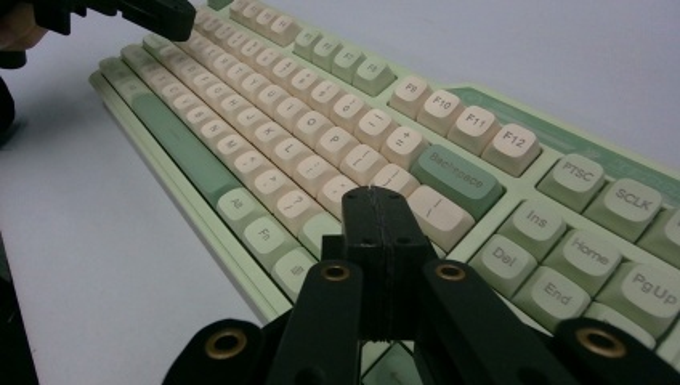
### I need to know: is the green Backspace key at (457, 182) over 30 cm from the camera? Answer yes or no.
No.

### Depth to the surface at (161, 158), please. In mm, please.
The surface at (161, 158) sits about 197 mm away.

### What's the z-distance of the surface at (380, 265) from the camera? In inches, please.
It's about 3.1 in away.

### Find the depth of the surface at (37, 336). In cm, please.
I'd estimate 16.9 cm.

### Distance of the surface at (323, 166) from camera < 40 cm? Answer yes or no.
Yes.

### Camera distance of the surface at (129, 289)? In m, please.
It's about 0.176 m away.

